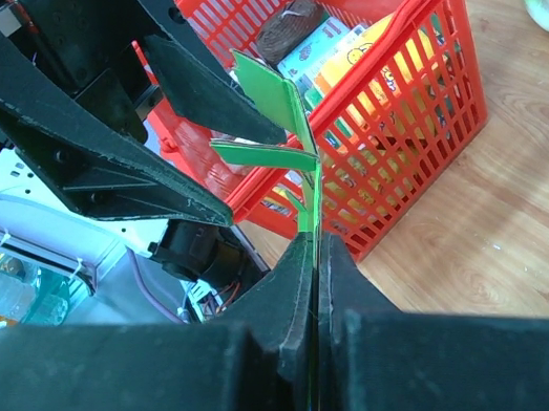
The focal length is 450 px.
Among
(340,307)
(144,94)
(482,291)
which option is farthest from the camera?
(482,291)

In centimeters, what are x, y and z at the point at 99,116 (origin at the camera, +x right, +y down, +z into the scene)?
(-8.5, -4.4, 22.7)

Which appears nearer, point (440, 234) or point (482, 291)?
point (482, 291)

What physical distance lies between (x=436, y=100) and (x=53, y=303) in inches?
31.20

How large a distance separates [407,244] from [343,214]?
0.332 feet

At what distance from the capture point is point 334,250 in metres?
0.123

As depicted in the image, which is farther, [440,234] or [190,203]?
[440,234]

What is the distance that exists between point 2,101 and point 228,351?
0.172m

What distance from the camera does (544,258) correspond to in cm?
42.7

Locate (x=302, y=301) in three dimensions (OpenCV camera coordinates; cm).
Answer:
(0.6, 1.9, 8.9)

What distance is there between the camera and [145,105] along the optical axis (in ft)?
0.853

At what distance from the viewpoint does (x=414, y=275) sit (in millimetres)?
508

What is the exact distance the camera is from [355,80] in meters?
0.366

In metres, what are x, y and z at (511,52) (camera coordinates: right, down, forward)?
(0.312, -0.201, 0.558)

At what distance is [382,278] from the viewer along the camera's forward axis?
0.529 m

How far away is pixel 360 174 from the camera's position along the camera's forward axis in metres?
0.456

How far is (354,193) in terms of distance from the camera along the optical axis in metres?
0.467

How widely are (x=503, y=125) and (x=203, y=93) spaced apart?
1.396 feet

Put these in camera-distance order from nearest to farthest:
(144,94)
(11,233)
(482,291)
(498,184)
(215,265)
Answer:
(144,94) < (482,291) < (498,184) < (215,265) < (11,233)

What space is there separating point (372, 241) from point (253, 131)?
1.115ft

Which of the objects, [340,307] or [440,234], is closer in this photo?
[340,307]

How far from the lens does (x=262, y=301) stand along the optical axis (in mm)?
89

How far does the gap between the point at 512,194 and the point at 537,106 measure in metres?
0.119
